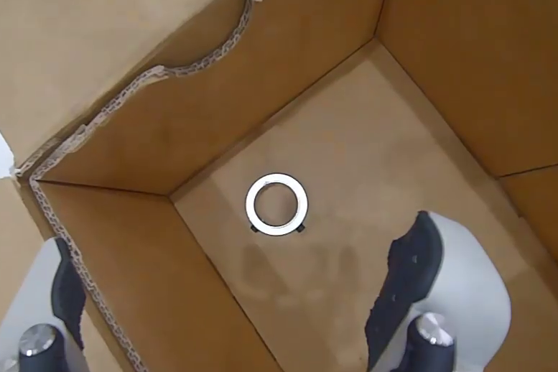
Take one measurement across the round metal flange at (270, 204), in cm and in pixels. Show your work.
True size ~ 5.1 cm
Edge pixels: (245, 204), (307, 204)
Size in the image = 307 - 245 = 62 px
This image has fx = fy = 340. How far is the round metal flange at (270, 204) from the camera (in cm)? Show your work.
Distance = focal length * true size / size in the image = 340 * 5.1 / 62 = 28.0 cm
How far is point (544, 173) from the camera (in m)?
0.187
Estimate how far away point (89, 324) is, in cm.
14.8
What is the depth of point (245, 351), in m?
0.252
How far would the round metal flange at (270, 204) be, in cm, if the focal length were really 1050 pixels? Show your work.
Distance = focal length * true size / size in the image = 1050 * 5.1 / 62 = 86.4 cm
